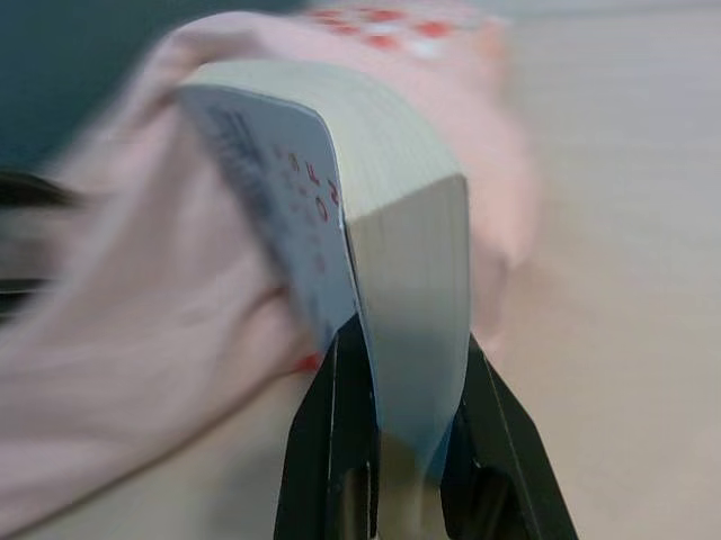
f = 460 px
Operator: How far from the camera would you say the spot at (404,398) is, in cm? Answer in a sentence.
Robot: Its depth is about 7 cm.
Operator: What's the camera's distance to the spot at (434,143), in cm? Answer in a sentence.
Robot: Its depth is about 7 cm.
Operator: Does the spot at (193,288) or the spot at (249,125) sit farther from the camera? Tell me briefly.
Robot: the spot at (193,288)
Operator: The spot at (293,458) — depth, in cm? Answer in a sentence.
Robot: That's 7 cm.
